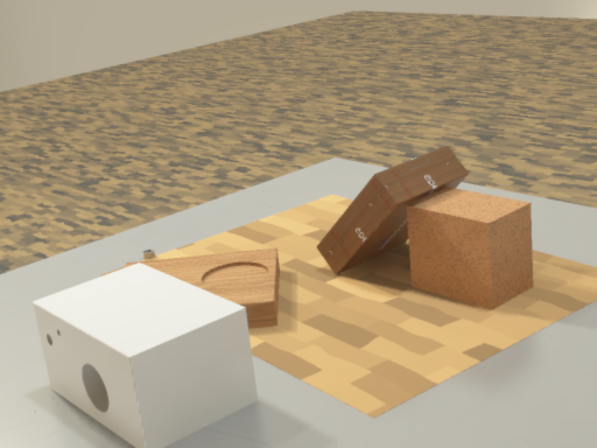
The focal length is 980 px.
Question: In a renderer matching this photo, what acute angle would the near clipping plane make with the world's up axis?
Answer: approx. 19°

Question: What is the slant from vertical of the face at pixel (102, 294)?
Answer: approx. 90°

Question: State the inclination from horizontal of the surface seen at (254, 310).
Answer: approx. 90°

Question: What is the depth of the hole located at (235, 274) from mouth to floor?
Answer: approx. 0.3 cm

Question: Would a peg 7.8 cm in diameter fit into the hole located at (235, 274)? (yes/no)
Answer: no

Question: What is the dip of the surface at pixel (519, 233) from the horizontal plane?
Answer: approx. 90°

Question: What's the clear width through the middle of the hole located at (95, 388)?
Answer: approx. 3.0 cm

